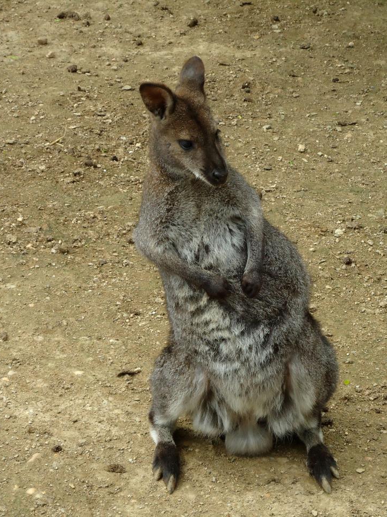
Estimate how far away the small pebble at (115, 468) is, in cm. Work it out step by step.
Opposite edges: (106, 467), (125, 469)
Physical span ~ 11.4 cm
Span in the image = sqrt((125 - 106)**2 + (469 - 467)**2) = 19 px
Focal length ~ 800 px
Depth = focal length * physical span / span in the image = 800 * 11.4 / 19 = 480.0 cm
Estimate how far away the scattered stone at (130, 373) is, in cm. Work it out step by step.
Opposite edges: (116, 374), (141, 371)
Physical span ~ 17.5 cm
Span in the image = sqrt((141 - 116)**2 + (374 - 371)**2) = 25 px
Depth = focal length * physical span / span in the image = 800 * 17.5 / 25 = 560.0 cm
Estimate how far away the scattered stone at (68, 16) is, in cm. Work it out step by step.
Opposite edges: (56, 15), (80, 17)
Physical span ~ 28.8 cm
Span in the image = sqrt((80 - 56)**2 + (17 - 15)**2) = 24 px
Depth = focal length * physical span / span in the image = 800 * 28.8 / 24 = 960.0 cm
